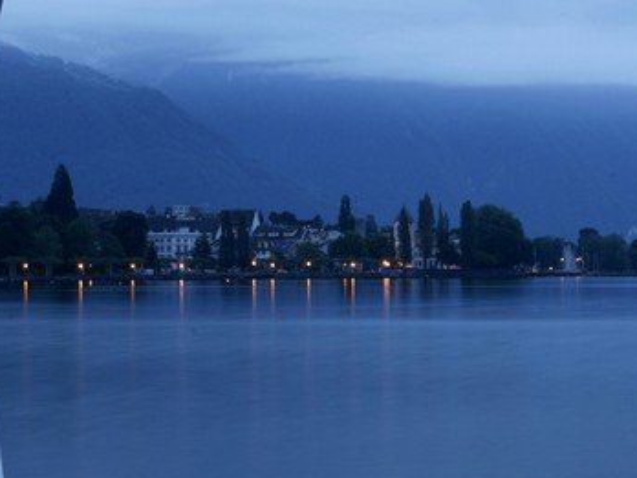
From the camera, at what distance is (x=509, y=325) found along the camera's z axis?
75.3 metres

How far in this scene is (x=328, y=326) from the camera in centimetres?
7214

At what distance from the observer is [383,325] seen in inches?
2944

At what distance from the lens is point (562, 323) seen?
7757 cm

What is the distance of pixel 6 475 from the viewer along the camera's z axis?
21.6 metres
